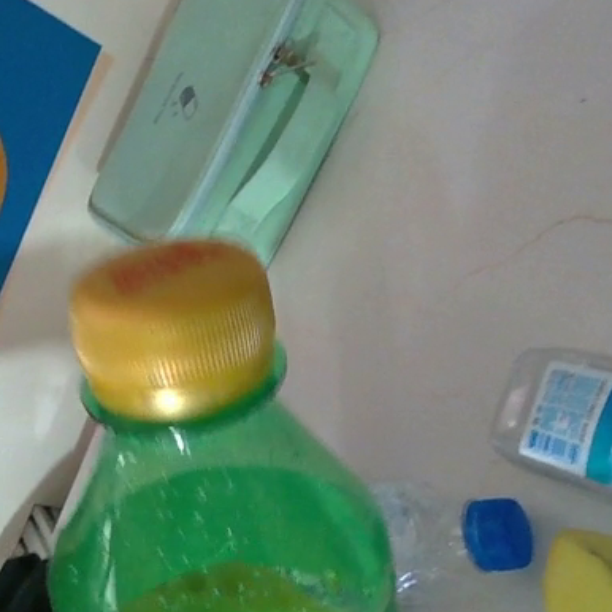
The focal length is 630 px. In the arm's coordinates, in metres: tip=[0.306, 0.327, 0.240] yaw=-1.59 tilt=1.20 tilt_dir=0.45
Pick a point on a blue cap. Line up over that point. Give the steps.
Blue cap: pixel (495, 524)
Going straight down, the gripper lands at: (327, 569)
Error right in the picture ≈ -0.060 m, ignoring height (the point only appears right of the landing spot because of the viewpoint)
Error up in the picture ≈ 0.044 m
Picture right, in the arm's axes = (cos(yaw), sin(yaw)) = (cos(-1.59), sin(-1.59)) = (-0.019, -1.000)
Picture up, in the arm's axes = (-sin(yaw), cos(yaw)) = (1.000, -0.019)
Move = error right * picture right + error up * picture up = -0.060 * (-0.019, -1.000) + 0.044 * (1.000, -0.019) = (0.045, 0.059) m
New position = tip + move = (0.306, 0.327) + (0.045, 0.059) = (0.351, 0.386) m
Distance to move = sqrt(0.045^2 + 0.059^2) = 0.074 m
Lined up to begin with (within 0.02 m)? 0.074 >= 0.02, so no
